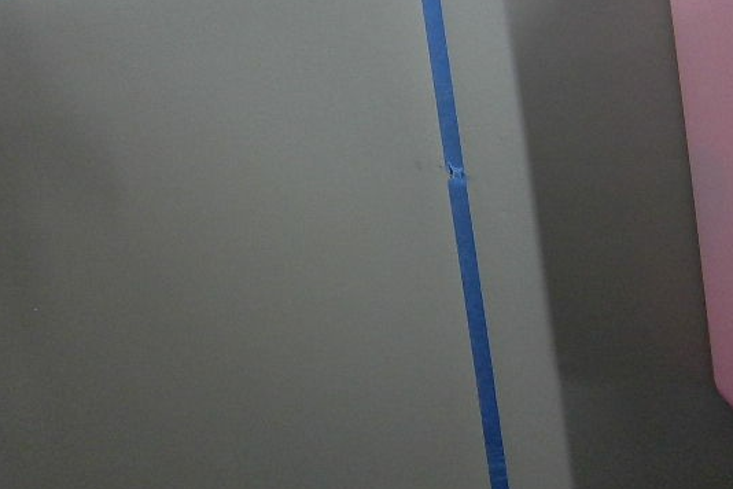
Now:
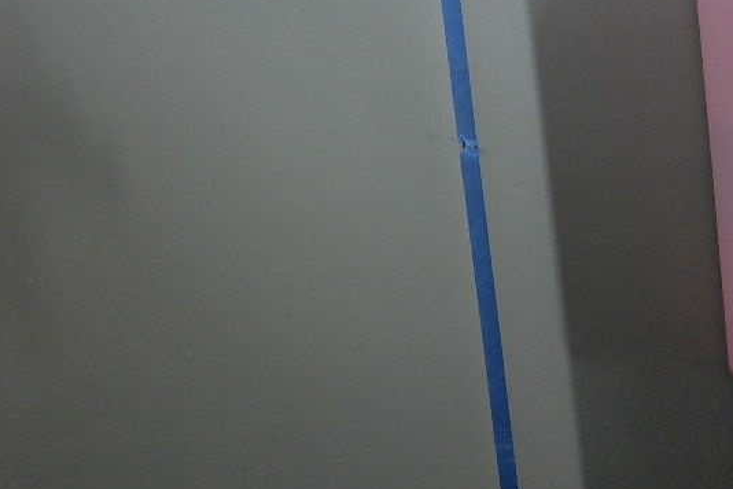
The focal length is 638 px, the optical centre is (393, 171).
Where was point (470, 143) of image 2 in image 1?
[457, 170]
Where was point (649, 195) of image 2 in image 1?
[632, 217]
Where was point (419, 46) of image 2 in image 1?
[406, 77]
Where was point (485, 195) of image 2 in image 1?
[473, 220]
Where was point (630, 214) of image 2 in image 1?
[614, 236]
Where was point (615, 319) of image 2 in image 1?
[602, 338]
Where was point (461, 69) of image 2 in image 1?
[447, 99]
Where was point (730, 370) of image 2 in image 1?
[716, 386]
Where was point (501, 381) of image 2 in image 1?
[492, 400]
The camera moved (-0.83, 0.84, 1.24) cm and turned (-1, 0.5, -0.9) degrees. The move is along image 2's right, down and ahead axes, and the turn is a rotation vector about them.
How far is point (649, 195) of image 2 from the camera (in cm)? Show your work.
Same point in image 1: (632, 217)
Lens distortion: small
Without the rotation = (632, 217) rotated by (1, -0.5, 0.9) degrees = (625, 209)
Parallax in x = 625 - 649 = -24 px
Pixels from centre = 625 - 393 = 232 px
Depth = (focal length * move right - pixels from centre * move ahead) / parallax = (638 * (-0.83) - 232 * 1.24) / (-24) = (-529.54 - 287.68) / (-24) = -817.22 / (-24) = 34.1 cm
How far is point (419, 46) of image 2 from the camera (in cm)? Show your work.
Same point in image 1: (406, 77)
Lens distortion: small
Without the rotation = (406, 77) rotated by (1, -0.5, 0.9) degrees = (402, 66)
Parallax in y = 66 - 46 = 20 px
Pixels from centre = 66 - 171 = -105 px
Depth = (focal length * move down - pixels from centre * move ahead) / parallax = (638 * 0.84 - (-105) * 1.24) / 20 = (535.92 - (-130.2)) / 20 = 666.12 / 20 = 33.3 cm
